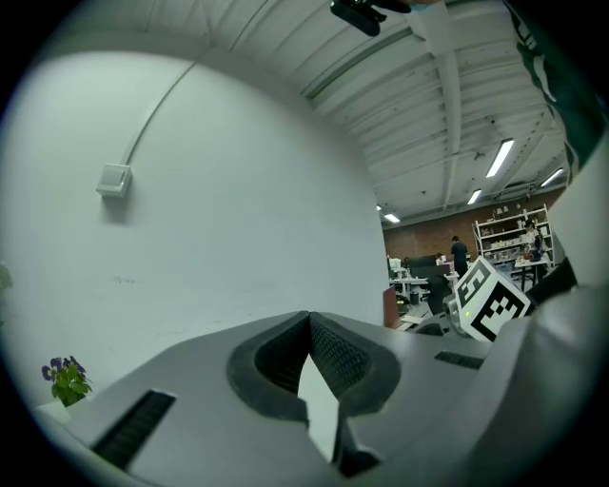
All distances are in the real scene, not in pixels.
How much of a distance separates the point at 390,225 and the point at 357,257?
434.4 cm

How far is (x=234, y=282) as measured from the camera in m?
0.430

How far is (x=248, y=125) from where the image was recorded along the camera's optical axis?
55.6 centimetres

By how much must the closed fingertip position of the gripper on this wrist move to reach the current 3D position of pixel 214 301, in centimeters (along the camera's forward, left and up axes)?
(26.5, 28.6, -13.3)

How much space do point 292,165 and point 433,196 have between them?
4367mm

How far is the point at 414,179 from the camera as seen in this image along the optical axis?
244.7 centimetres

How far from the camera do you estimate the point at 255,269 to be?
489 mm

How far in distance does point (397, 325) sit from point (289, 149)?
1.643 meters

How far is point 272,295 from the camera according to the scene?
513mm

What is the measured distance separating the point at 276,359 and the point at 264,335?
15 mm

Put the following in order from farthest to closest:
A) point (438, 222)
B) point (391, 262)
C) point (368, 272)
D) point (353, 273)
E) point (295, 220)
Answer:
point (438, 222) > point (391, 262) > point (368, 272) > point (353, 273) > point (295, 220)

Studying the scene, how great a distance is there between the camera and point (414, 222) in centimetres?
417.0

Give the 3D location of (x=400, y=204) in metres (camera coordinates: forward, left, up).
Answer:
(3.734, -2.734, 1.045)

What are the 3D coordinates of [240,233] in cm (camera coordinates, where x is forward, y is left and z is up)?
(47.4, 23.0, 2.5)

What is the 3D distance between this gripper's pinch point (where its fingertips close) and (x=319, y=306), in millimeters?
620

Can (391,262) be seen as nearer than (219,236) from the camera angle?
No

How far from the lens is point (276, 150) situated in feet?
2.142

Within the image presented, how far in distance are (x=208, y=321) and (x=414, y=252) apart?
5331 millimetres

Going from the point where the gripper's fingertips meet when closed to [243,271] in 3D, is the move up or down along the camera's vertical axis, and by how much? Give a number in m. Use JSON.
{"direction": "down", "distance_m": 0.051}

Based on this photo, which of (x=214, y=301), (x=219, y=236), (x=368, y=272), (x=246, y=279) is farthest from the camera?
(x=368, y=272)

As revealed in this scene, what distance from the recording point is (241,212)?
1.596 ft

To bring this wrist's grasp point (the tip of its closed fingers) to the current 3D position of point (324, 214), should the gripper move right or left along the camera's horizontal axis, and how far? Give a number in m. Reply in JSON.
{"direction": "right", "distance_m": 0.093}

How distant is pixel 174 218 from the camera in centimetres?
33.3

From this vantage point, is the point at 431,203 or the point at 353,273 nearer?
the point at 353,273

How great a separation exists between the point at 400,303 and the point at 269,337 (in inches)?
148.09

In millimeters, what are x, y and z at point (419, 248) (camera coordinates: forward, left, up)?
(4013, -3671, -267)

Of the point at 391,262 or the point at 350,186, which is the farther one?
the point at 391,262
